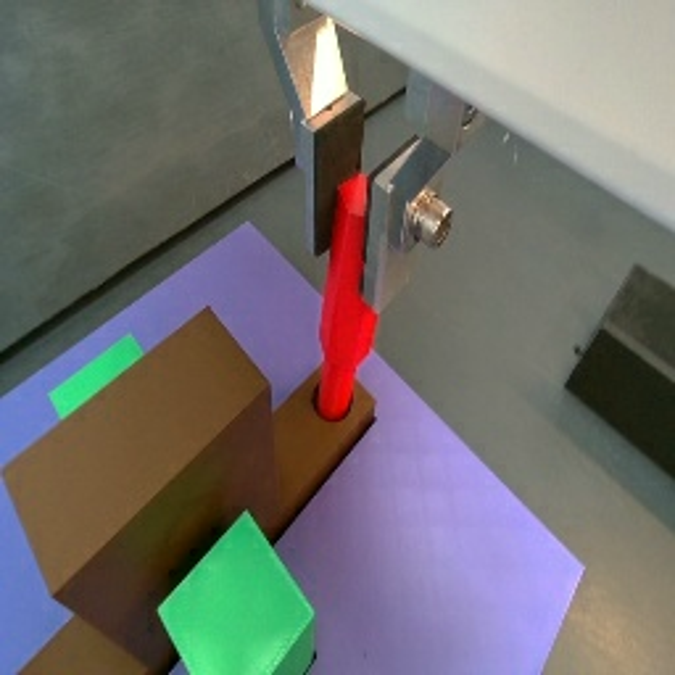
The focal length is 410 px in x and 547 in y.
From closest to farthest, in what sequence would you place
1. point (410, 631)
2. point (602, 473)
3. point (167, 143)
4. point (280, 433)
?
point (410, 631) → point (280, 433) → point (602, 473) → point (167, 143)

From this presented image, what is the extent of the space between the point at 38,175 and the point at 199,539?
258 millimetres

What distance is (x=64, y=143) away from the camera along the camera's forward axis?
286mm

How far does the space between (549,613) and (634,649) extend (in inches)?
3.43

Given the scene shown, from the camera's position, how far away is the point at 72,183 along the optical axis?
0.289 m

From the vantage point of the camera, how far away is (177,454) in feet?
0.328

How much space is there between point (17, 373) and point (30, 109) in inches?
5.22

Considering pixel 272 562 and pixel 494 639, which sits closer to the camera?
pixel 272 562

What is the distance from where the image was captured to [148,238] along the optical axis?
31.9cm

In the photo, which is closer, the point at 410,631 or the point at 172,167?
the point at 410,631

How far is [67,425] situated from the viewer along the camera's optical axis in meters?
0.102

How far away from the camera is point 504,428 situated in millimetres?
267

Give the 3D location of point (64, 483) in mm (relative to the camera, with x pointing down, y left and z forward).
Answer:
(25, 62, 95)

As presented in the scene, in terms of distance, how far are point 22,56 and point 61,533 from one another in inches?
11.42

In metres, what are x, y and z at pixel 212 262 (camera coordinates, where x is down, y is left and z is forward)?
(-0.035, 0.071, 0.249)

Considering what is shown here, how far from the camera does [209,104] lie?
0.343m

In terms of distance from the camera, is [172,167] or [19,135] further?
[172,167]

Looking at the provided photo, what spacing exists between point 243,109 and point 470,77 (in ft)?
1.086

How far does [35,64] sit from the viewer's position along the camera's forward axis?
0.905 feet

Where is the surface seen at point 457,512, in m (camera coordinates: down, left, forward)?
(0.057, -0.057, 0.182)

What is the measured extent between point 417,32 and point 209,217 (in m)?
0.307

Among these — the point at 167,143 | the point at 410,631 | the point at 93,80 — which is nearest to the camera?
the point at 410,631

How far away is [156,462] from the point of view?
0.324 feet
